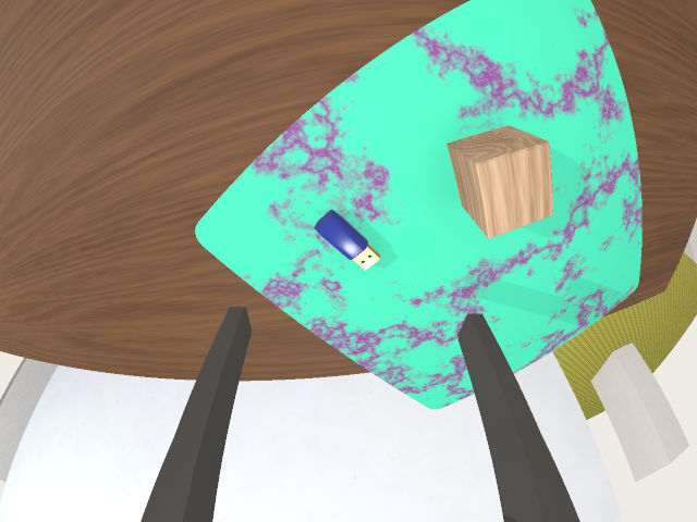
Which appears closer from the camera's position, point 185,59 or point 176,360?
point 185,59

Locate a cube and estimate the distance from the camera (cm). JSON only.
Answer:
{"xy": [503, 178], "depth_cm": 10.3}

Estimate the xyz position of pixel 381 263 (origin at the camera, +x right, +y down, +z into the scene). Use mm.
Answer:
(20, 2, 172)

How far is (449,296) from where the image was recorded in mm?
189

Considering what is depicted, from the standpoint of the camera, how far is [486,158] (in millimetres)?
101

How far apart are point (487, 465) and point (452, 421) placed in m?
0.12

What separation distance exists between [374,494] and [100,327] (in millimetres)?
487

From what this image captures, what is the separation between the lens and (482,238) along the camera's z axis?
0.16 meters

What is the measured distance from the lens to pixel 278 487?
0.41 metres

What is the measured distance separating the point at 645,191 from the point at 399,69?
0.22 meters

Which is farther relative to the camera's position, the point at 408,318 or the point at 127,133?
the point at 408,318

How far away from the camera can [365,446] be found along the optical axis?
47.0 cm

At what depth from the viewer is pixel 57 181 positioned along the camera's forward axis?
0.411 ft

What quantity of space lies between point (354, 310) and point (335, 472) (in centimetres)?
43.1

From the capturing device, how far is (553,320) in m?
0.21

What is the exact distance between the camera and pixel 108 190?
136 mm

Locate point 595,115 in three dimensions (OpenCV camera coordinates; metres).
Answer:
(0.149, -0.088, 0.112)

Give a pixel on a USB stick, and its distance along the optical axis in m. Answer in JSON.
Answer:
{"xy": [346, 239], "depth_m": 0.151}

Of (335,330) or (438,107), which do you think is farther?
(335,330)
